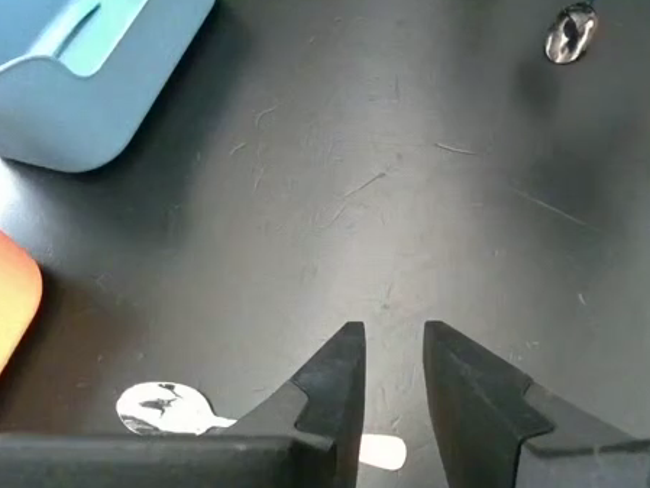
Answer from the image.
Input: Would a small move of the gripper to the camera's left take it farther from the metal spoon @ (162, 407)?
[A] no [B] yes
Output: [A]
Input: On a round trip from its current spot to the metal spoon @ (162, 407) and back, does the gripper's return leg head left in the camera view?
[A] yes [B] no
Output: [B]
